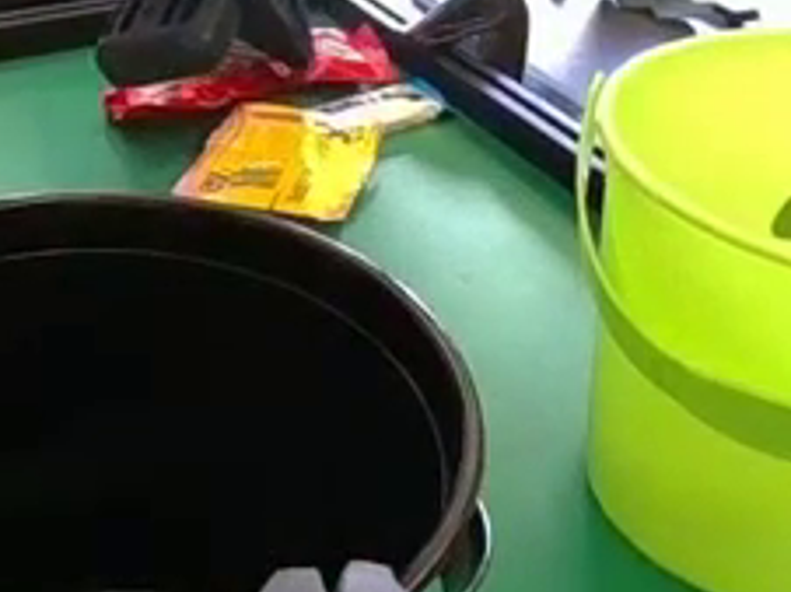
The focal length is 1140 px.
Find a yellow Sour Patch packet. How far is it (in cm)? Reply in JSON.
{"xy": [285, 162], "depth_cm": 49.8}
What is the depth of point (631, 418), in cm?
30.7
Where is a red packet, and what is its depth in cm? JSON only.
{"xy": [337, 71], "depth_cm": 57.1}
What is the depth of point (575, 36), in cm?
302.7
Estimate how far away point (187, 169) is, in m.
0.51
